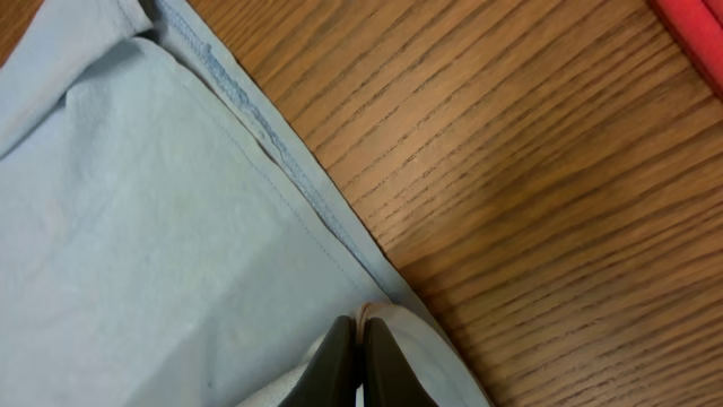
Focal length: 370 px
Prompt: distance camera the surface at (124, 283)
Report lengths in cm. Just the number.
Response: 21.9

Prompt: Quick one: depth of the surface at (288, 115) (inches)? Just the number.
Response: 7.1

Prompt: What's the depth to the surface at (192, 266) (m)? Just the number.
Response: 0.204

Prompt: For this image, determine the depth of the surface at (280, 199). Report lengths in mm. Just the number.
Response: 185

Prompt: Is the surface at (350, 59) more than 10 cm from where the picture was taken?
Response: Yep.

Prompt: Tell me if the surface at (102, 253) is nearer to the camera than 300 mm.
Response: Yep.

